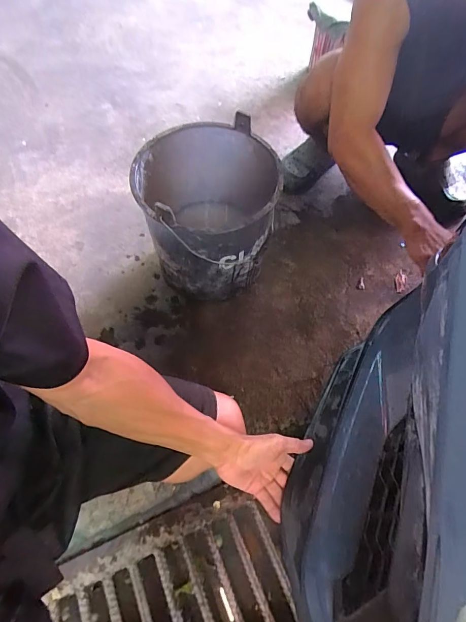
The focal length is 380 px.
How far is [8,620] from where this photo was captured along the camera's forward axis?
1.250ft

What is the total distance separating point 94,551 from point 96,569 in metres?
0.030

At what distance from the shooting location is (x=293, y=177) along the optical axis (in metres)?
1.094

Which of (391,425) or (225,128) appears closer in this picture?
(391,425)

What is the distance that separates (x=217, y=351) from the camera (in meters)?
0.870

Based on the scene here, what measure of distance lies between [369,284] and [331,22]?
0.990 metres

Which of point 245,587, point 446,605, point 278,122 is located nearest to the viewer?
point 446,605

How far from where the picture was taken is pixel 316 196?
1.111 meters

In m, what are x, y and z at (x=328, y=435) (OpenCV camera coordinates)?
(0.150, 0.197, 0.600)

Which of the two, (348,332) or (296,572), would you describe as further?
(348,332)

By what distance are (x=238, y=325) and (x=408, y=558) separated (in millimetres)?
667

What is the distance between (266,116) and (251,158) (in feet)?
1.868

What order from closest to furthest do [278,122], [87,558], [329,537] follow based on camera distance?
[329,537], [87,558], [278,122]

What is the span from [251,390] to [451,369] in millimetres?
580

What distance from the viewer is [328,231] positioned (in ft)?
3.362

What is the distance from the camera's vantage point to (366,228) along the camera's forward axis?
1.058 metres

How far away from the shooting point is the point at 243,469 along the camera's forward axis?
1.754 feet

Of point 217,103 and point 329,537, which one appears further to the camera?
point 217,103

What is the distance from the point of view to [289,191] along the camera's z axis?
108.5 cm

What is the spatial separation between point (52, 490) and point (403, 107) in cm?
114.2

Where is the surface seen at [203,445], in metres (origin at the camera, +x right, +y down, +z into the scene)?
(-0.039, 0.181, 0.511)

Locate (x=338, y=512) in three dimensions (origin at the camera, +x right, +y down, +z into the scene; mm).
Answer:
(142, 271, 512)

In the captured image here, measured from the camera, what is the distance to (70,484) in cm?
47.2
